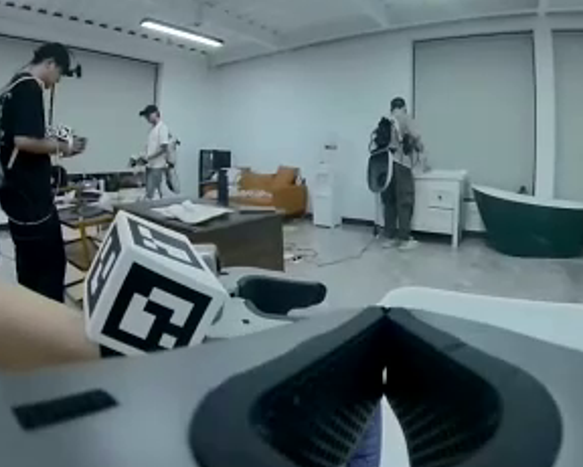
Q: Between pixel [217, 81] and pixel [235, 316], how far is it? Report lengths in feet. Leave out the unit.
A: 20.1
Q: What depth does the camera see pixel [217, 81] at? Report lengths in feet. Leave out the unit.
A: 18.0
Q: Which one is more in the foreground, pixel [339, 235] or pixel [235, 316]?
A: pixel [235, 316]
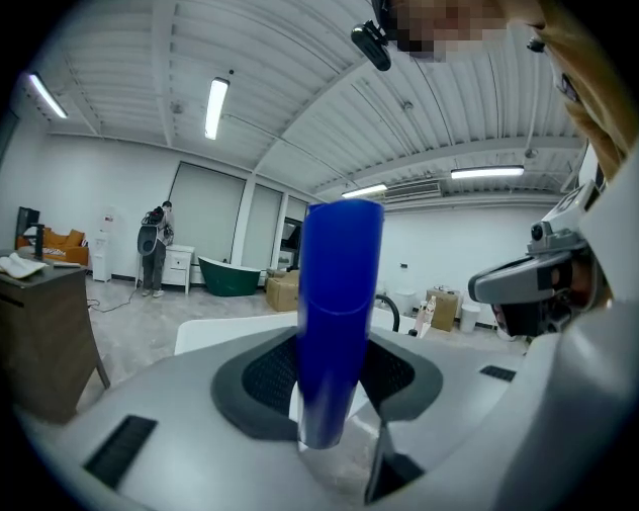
Q: Between pixel [304, 119] and pixel [444, 170], how far is it? Report lengths in feet. Leave out the unit.
A: 8.4
Q: What depth does the camera see pixel [444, 170] at? Report lengths in feet. Leave out the unit.
A: 6.9
Q: Which one is more in the foreground, pixel [199, 262] or pixel [300, 175]?
A: pixel [199, 262]
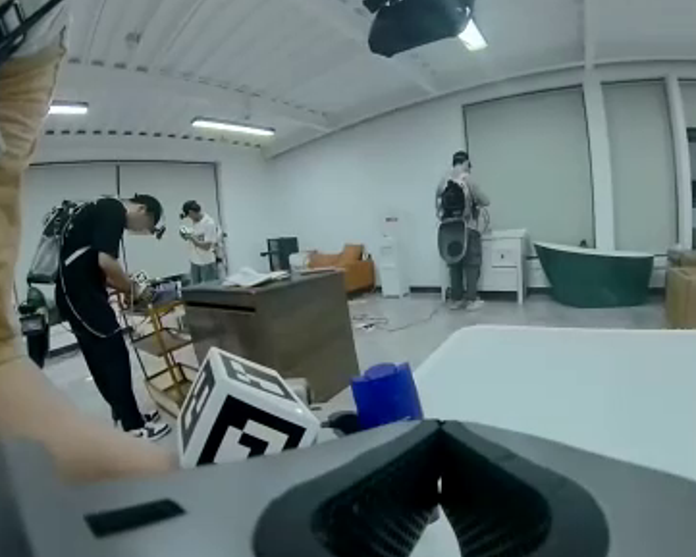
Q: Between pixel [506, 286] and pixel [338, 35], how far is it? Report lengths in feet. Leave out the unit.
A: 10.3
Q: What depth does the camera see pixel [527, 39] at? Report lengths in feet. Leave out the unit.
A: 6.9
Q: Which one is more in the foreground, pixel [469, 291] or pixel [554, 307]?
A: pixel [554, 307]
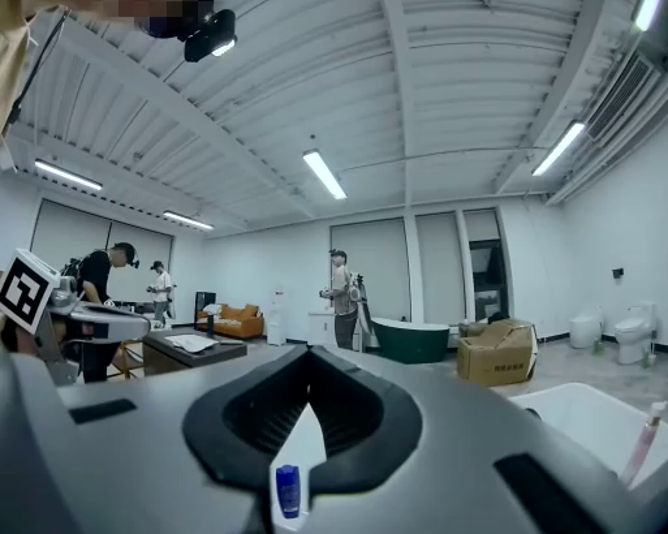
Q: Between pixel [284, 194] and pixel [311, 132], how far is it? Report lengths in feet. Leave out the unit.
A: 4.0
Q: What depth does the camera see pixel [311, 132] at? Report lengths in feet. Leave out the unit.
A: 6.2
Q: Which one is more in the foreground, pixel [387, 317] or pixel [284, 194]?
A: pixel [284, 194]
